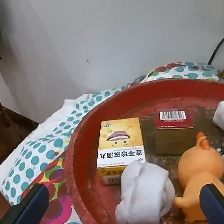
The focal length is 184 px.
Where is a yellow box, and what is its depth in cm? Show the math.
Position in the image: (120, 148)
Endpoints: (97, 154), (144, 148)
Apparent span = sqrt((144 - 97)^2 + (154 - 148)^2) = 47 px
Physical span ≈ 5.1 cm
Depth = focal length * physical span / apparent span = 184 * 5.1 / 47 = 20.0 cm
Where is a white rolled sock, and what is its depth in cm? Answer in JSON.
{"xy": [144, 202], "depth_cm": 13.3}
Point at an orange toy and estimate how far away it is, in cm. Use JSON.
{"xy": [200, 176], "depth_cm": 14.4}
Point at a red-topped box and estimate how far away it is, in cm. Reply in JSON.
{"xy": [171, 131], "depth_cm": 20.2}
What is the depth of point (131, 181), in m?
0.150
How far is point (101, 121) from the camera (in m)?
0.248
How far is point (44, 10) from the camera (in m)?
0.620
